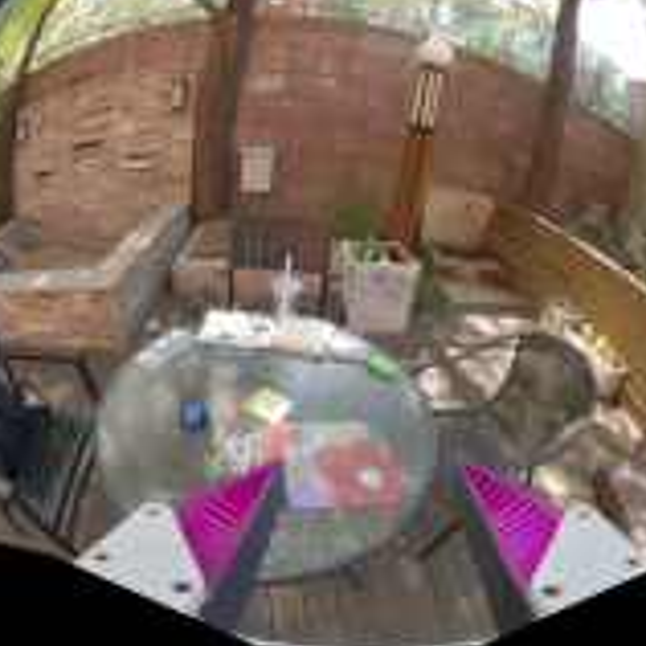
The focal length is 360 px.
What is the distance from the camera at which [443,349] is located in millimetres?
2326

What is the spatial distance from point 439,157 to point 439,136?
9.38 inches

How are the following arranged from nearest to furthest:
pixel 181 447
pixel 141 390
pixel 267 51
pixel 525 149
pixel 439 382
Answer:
pixel 181 447
pixel 141 390
pixel 439 382
pixel 267 51
pixel 525 149

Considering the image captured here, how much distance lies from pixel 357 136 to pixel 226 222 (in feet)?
5.182

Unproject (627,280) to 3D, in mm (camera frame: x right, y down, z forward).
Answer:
(2144, -336, 1842)

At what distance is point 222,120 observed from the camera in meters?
2.873

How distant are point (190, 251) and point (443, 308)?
2097mm

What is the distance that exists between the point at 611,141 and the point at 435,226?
121.71 inches

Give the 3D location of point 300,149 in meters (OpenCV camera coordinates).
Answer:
(-0.273, -1.774, 3.360)

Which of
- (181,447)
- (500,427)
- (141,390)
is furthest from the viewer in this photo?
(500,427)

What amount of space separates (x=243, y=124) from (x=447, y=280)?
2.607 m

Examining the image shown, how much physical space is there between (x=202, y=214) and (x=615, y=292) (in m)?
3.690

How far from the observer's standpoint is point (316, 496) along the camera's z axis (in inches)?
23.20

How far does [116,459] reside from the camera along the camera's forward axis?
58.9 centimetres

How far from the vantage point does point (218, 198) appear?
333.0cm

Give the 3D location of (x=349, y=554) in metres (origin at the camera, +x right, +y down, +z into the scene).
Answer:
(0.032, 0.376, 0.495)

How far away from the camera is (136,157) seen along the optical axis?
296.5 cm

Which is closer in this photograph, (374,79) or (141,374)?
(141,374)

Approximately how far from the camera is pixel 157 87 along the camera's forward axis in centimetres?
259.3

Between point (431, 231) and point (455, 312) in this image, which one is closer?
point (455, 312)

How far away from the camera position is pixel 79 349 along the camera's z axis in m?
1.937

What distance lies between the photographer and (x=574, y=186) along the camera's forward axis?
3.583 m

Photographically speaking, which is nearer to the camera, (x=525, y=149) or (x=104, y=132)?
(x=104, y=132)
